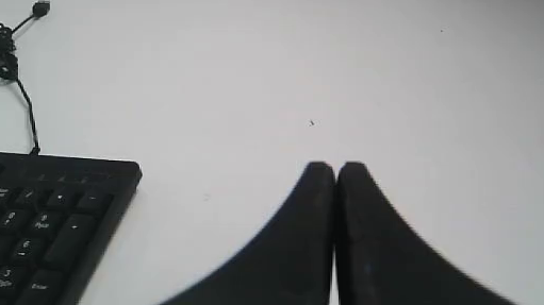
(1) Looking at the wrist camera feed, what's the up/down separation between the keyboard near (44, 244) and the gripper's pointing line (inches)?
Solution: down by 4.5
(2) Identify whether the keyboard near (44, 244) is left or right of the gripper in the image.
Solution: left
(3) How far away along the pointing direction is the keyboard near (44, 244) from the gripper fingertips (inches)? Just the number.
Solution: 5.8
